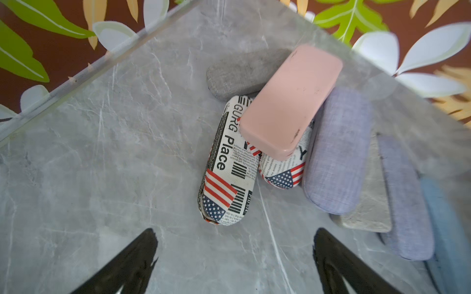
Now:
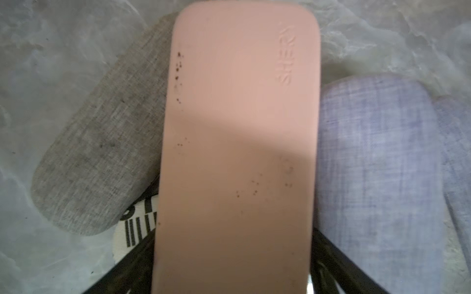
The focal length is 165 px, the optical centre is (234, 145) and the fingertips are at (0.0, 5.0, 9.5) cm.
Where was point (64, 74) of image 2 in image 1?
[230, 48]
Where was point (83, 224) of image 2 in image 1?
[222, 86]
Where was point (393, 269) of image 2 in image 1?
[347, 149]
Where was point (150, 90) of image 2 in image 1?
[273, 61]
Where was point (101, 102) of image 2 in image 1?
[253, 56]
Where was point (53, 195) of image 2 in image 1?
[219, 70]
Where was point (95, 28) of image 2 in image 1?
[249, 41]
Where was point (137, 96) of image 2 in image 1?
[267, 61]
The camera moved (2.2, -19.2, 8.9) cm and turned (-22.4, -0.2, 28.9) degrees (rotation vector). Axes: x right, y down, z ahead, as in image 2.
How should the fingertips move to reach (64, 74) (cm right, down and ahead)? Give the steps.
Same point in image 1: (230, 48)
Lens distortion: small, but non-square pixels can throw off triangulation
Depth by eye ≈ 13.2 cm
Right of the camera ≈ -13.6 cm
Down from the camera ≈ -5.3 cm
Offset = (right, down, depth) - fingertips = (-13.6, -5.3, 13.2) - (0.0, 5.0, 9.5) = (-13.6, -10.3, 3.7) cm
Between the fingers? no
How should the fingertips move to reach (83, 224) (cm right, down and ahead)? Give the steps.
Same point in image 1: (222, 86)
Lens distortion: small
Without the rotation = (222, 86) rotated by (22.4, 0.2, -28.9) degrees = (167, 18)
Disparity in y = 18 - 224 = -206 px
Pixels from centre = 18 - 145 = -127 px
Depth = (focal length * move down - pixels from centre * move ahead) / disparity = (165 * (-19.2) - (-127) * 8.9) / (-206) = (-3168 - (-1130.3)) / (-206) = -2037.7 / (-206) = 9.9 cm
Right of the camera ≈ -9.1 cm
Down from the camera ≈ 4.5 cm
Offset = (right, down, depth) - fingertips = (-9.1, 4.5, 9.9) - (0.0, 5.0, 9.5) = (-9.1, -0.5, 0.4) cm
Between the fingers? no
